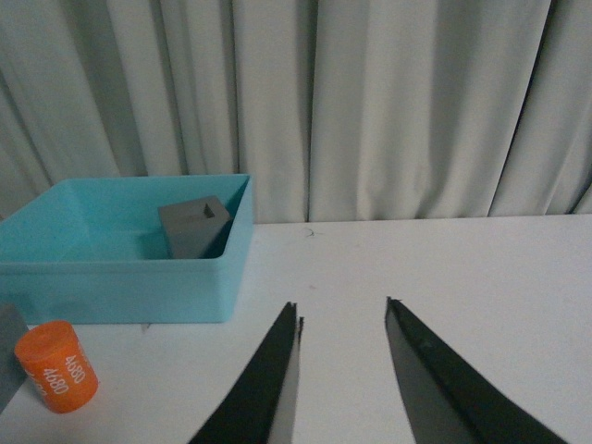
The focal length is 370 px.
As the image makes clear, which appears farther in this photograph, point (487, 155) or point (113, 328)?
point (487, 155)

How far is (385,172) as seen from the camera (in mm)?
610

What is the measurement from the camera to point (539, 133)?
1.818ft

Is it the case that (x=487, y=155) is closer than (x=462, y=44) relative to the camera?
No

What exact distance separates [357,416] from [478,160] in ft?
1.440

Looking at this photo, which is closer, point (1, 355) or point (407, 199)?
point (1, 355)

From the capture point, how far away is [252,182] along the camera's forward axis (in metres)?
0.607

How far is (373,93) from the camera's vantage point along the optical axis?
0.527m

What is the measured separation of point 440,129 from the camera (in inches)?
22.32

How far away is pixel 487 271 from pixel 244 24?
47.8cm

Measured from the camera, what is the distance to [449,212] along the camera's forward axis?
0.651 m

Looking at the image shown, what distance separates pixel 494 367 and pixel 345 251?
0.257 meters

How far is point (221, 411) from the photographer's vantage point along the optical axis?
6.3cm

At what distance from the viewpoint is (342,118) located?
21.45 inches

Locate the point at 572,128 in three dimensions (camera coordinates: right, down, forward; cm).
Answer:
(41.4, -14.8, 54.7)

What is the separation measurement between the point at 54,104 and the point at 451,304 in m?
0.626

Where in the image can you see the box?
(120,277)

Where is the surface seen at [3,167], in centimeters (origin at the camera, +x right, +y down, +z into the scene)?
(-48.3, -9.7, 60.0)
